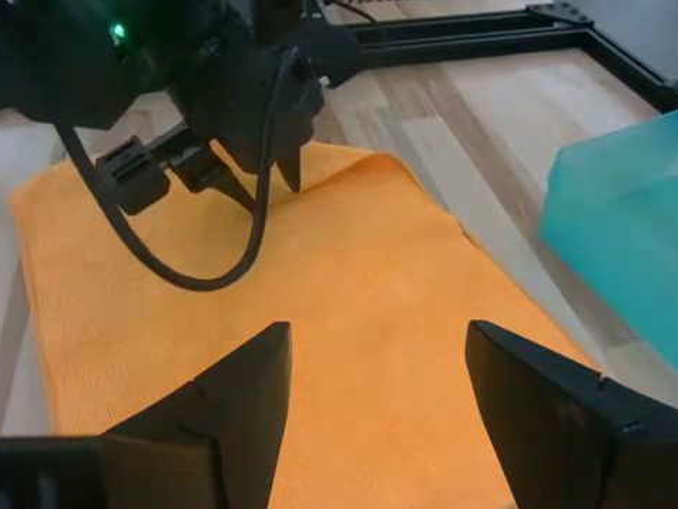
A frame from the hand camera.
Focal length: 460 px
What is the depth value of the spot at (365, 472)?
240 mm
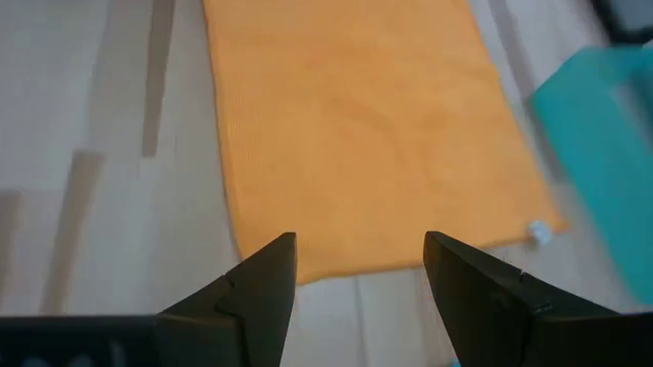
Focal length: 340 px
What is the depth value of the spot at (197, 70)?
250 mm
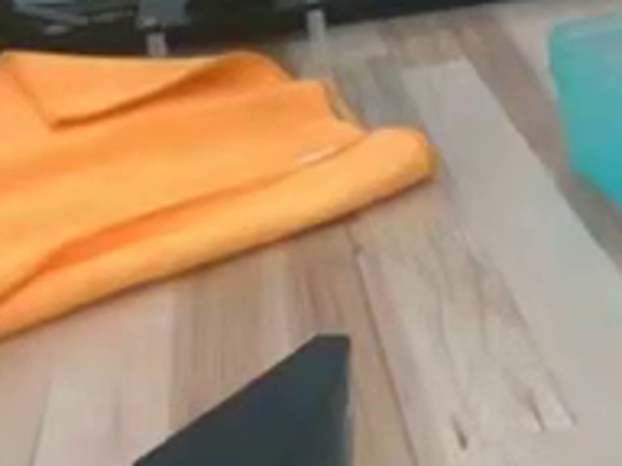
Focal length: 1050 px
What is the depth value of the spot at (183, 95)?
573 mm
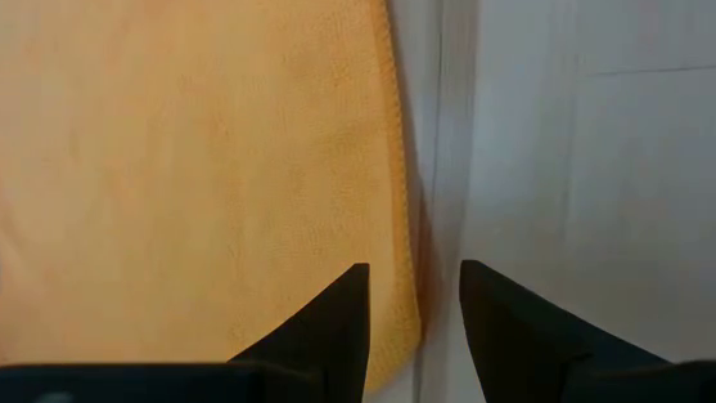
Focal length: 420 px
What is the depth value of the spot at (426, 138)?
133 mm
